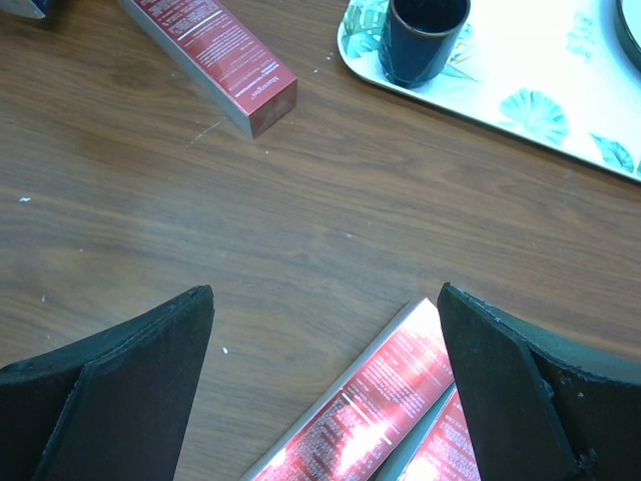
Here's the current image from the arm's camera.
### If the camera wanted to lean toward the red toothpaste carton at pixel [201, 35], which way would it lean, right or left?
left

### Which side of the gripper, from the camera's view, would a correct description put the cup at pixel [406, 45] on, right or left?
right

### Suppose a check flags an error unless the cup at pixel [406, 45] sits right of the gripper from the camera's view. Would the check pass?
yes

### Would turning the camera to the right make the red toothpaste carton at pixel [201, 35] drift toward the edge of the frame?
yes

